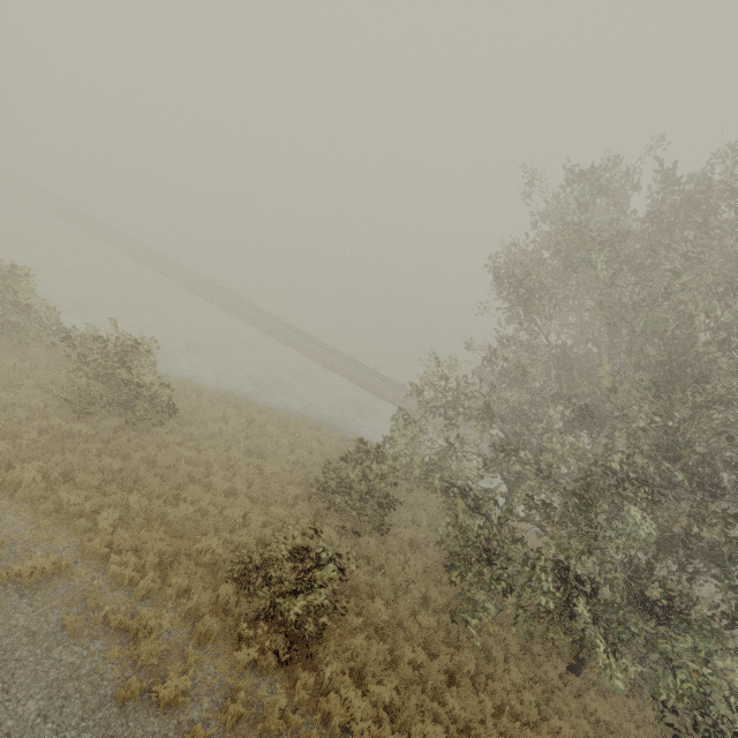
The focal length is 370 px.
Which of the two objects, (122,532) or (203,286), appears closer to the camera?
(122,532)

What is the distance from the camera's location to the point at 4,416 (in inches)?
407

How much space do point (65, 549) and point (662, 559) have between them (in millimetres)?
13569

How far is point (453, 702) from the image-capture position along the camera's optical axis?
852 cm

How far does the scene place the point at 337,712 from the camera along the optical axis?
7.18 metres

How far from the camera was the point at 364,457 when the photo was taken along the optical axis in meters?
13.3

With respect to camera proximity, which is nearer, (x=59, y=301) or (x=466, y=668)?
(x=466, y=668)

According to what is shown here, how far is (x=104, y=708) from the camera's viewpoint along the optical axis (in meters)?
5.93

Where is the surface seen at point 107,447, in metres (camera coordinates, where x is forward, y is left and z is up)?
(11.30, 8.00, -2.42)

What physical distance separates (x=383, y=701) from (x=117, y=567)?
254 inches

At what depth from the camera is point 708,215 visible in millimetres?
9266

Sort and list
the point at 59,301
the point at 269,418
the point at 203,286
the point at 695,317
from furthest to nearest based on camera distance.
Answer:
the point at 203,286
the point at 59,301
the point at 269,418
the point at 695,317

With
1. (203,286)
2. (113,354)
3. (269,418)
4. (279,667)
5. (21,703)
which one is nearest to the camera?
(21,703)

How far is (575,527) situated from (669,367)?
4.61 meters

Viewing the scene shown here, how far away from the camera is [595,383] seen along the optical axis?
12.5 meters

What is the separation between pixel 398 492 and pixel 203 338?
1666 centimetres

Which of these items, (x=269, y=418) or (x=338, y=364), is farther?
(x=338, y=364)

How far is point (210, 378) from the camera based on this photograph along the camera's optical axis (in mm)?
19484

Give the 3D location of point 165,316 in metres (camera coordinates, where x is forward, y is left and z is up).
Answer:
(25.48, 14.06, 3.62)

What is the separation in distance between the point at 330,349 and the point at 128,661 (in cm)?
2887

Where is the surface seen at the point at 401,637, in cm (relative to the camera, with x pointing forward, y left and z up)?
(929, -83, -675)
